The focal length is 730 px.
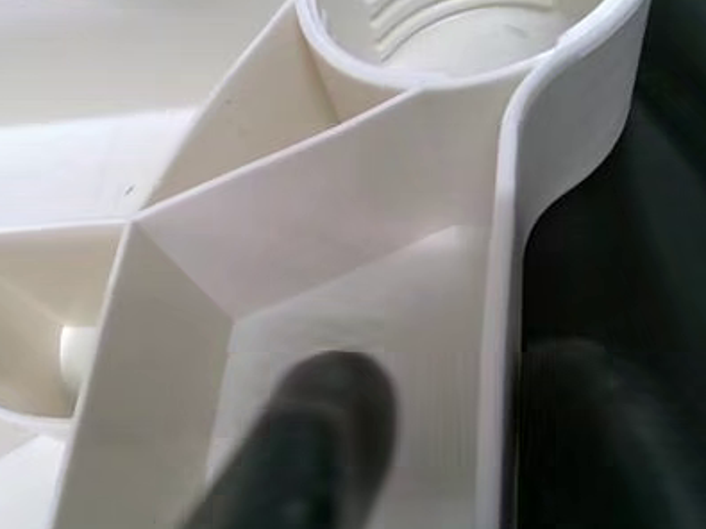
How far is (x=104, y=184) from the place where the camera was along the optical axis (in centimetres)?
18.4

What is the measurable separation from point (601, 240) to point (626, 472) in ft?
0.248

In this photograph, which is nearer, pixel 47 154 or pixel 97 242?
pixel 97 242

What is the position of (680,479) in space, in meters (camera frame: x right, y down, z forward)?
(0.029, 0.019, 0.063)

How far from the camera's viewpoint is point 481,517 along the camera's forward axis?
0.068 metres

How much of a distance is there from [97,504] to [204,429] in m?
0.027

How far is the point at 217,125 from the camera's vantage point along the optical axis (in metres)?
0.141

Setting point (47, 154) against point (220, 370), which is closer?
point (220, 370)

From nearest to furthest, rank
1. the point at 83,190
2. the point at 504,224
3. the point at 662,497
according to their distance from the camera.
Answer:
the point at 662,497 → the point at 504,224 → the point at 83,190

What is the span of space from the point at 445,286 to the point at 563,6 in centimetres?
7.1

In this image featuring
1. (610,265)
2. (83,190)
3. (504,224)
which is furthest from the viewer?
(83,190)

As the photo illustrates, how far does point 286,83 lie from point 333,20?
19 mm

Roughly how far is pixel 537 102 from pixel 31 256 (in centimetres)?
9.4

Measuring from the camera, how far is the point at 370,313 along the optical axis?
0.136 meters

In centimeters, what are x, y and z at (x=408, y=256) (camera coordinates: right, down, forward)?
(1.1, -0.1, 14.1)

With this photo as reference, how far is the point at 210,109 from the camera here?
0.140 metres

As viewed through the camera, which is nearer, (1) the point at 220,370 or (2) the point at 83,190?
(1) the point at 220,370

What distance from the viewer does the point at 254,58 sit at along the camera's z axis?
0.141 meters

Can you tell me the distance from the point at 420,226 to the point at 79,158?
100 mm

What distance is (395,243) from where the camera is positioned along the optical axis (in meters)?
0.141

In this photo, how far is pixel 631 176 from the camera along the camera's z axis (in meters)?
0.138

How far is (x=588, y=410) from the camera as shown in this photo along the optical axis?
7.6 cm

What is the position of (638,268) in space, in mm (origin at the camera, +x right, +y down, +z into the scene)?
(51, 1, 127)
